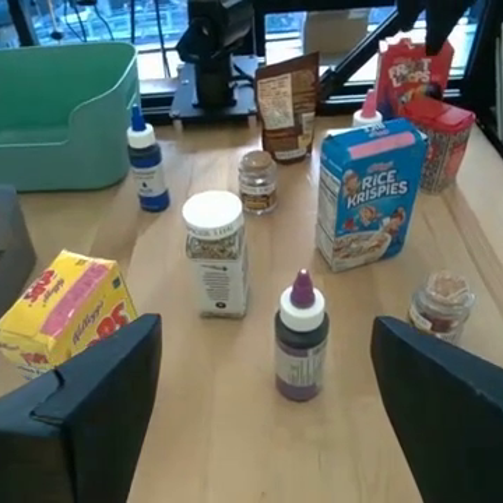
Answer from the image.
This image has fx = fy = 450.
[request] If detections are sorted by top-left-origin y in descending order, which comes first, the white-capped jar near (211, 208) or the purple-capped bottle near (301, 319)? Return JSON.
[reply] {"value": "the purple-capped bottle"}
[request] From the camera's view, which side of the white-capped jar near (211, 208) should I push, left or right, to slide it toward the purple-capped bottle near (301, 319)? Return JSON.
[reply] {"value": "left"}
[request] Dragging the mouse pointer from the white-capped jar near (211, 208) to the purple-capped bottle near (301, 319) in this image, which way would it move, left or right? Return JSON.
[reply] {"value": "right"}
